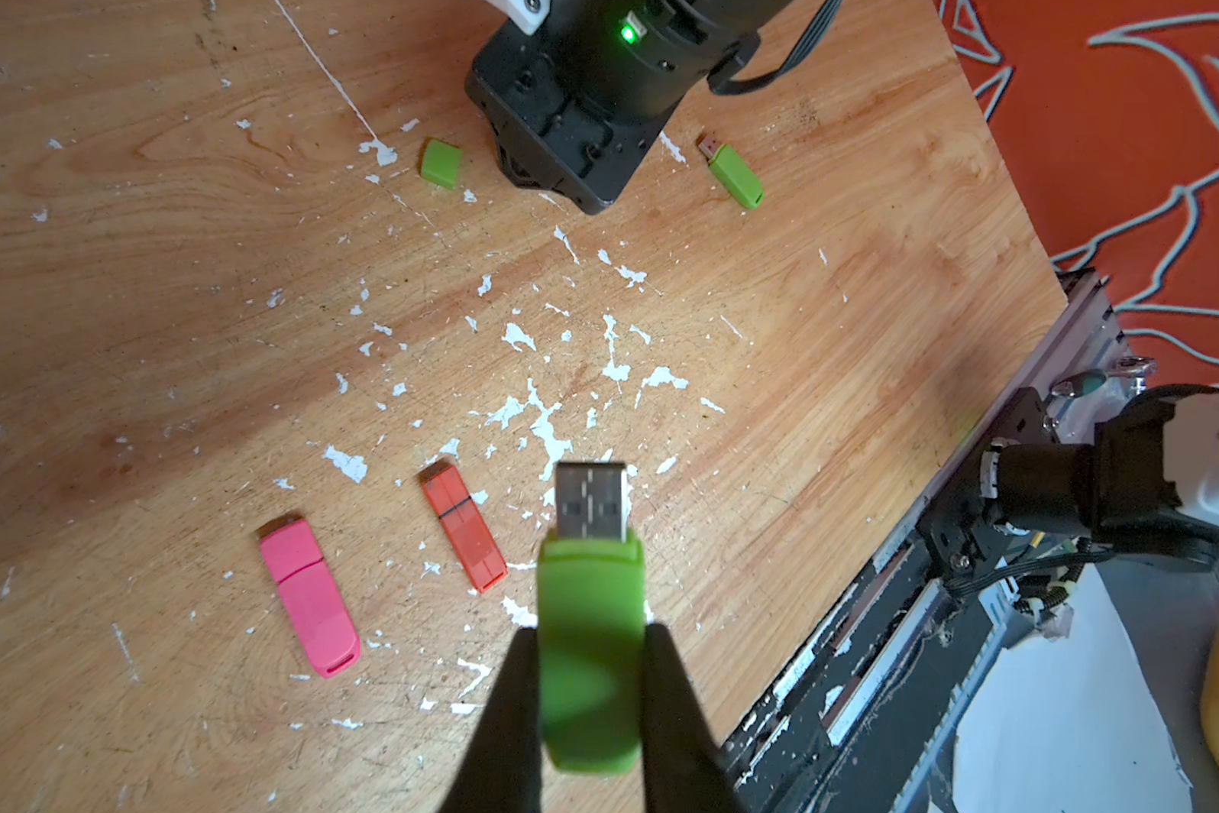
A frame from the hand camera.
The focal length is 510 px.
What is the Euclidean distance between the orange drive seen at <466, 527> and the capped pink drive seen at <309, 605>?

2.6 inches.

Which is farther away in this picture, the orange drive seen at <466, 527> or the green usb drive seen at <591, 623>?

The orange drive.

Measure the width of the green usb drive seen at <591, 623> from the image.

0.7 inches.

